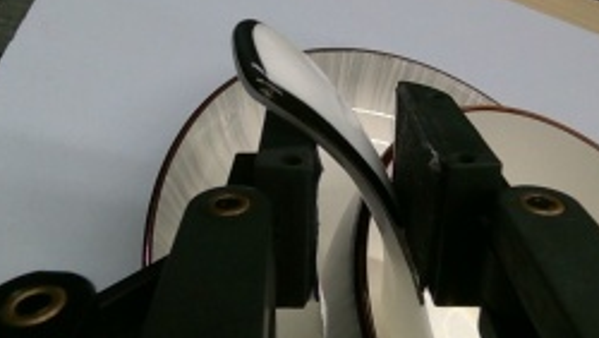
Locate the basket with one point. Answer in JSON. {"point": null}
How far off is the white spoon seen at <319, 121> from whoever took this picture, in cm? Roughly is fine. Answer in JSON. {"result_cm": 9}
